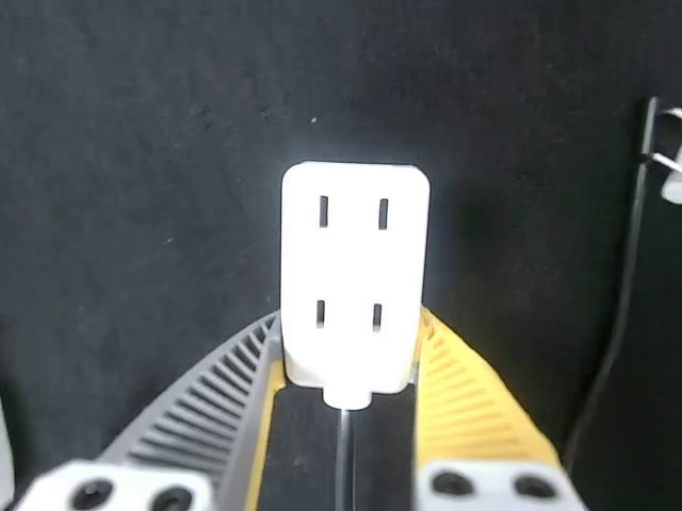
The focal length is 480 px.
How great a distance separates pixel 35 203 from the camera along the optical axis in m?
0.148

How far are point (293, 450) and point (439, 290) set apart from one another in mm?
75

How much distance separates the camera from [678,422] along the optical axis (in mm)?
156

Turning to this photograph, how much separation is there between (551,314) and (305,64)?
104mm

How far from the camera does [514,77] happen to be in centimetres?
13.2

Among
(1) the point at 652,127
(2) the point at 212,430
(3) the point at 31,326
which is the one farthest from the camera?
(3) the point at 31,326

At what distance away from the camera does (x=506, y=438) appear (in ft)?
0.276

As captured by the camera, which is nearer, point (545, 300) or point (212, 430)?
point (212, 430)

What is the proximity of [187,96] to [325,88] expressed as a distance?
0.039m

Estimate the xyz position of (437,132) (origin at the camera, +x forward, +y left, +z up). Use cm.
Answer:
(13.7, -3.0, 3.3)

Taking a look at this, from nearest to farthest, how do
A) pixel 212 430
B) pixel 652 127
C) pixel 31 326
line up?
pixel 212 430
pixel 652 127
pixel 31 326

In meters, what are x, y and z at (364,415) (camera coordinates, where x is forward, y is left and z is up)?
(0.161, -0.012, -0.055)

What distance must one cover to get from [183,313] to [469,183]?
0.317 feet

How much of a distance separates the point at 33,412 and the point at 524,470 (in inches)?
6.41

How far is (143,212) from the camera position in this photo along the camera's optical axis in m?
0.147

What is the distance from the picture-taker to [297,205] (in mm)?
110

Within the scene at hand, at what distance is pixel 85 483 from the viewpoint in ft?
0.232

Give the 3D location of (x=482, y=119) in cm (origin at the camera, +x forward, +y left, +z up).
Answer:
(13.5, -4.2, 3.6)

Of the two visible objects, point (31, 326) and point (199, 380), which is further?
point (31, 326)

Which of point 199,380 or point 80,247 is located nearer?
point 199,380

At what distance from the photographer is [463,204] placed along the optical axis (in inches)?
5.58

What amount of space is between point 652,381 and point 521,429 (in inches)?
3.80

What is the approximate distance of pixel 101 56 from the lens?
0.446 ft
